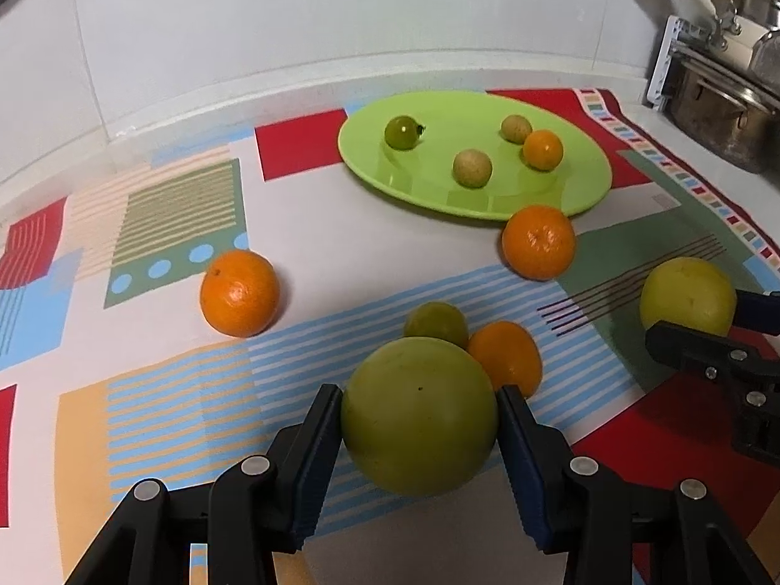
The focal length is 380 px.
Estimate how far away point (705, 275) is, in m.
0.133
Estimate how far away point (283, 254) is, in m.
0.214
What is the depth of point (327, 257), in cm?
21.4
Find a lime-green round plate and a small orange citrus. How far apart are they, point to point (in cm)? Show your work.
Lime-green round plate: at (459, 120), depth ≈ 32.9 cm
Small orange citrus: at (539, 235), depth ≈ 18.7 cm
Offset in the image plane ≈ 13.4 cm
Depth offset = 32.9 - 18.7 = 14.2 cm
Straight-line distance = sqrt(offset in the image plane^2 + depth offset^2) = sqrt(13.4^2 + 14.2^2) = 19.5 cm
